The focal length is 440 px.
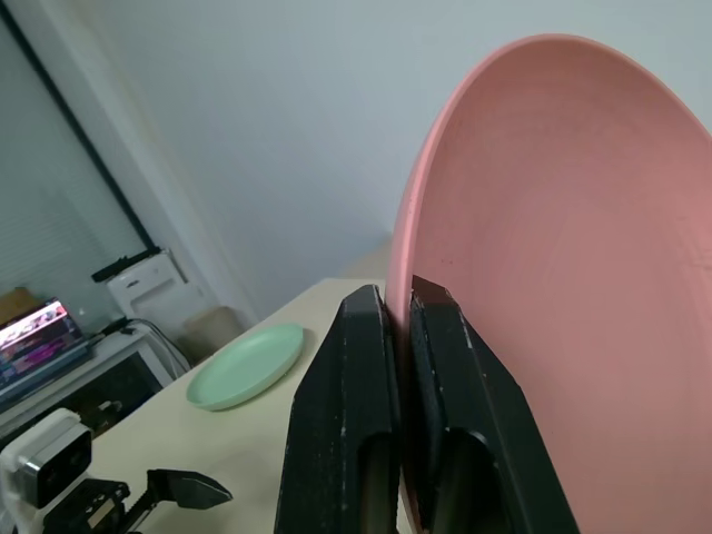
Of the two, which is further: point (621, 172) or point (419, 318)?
point (621, 172)

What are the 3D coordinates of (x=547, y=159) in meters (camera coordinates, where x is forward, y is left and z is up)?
(0.146, -0.067, 0.036)

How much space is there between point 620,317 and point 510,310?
0.053 m

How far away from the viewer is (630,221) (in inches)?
6.56

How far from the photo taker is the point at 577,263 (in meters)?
0.150

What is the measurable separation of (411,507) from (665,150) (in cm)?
17.0

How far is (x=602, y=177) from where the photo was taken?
0.161 metres

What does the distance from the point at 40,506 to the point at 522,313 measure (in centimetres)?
31.9

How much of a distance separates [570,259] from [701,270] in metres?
0.068

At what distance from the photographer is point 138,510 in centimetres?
32.8

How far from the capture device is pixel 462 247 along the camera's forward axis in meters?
0.122

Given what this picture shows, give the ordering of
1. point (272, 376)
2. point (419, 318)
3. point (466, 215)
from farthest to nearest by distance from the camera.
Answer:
point (272, 376) → point (466, 215) → point (419, 318)

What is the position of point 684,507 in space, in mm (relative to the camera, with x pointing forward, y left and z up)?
(133, -103, -74)

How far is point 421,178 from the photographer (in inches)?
3.47

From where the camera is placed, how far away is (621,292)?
15.7 centimetres

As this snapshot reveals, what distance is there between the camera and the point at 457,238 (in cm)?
12.1

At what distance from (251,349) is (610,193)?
65.7cm

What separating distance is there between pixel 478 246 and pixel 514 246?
0.056ft

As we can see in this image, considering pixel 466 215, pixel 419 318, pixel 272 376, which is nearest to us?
pixel 419 318

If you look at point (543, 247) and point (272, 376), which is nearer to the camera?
point (543, 247)

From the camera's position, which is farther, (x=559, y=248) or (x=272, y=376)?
(x=272, y=376)

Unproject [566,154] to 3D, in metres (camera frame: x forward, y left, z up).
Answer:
(0.151, -0.075, 0.039)

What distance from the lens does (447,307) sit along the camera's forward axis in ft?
0.246
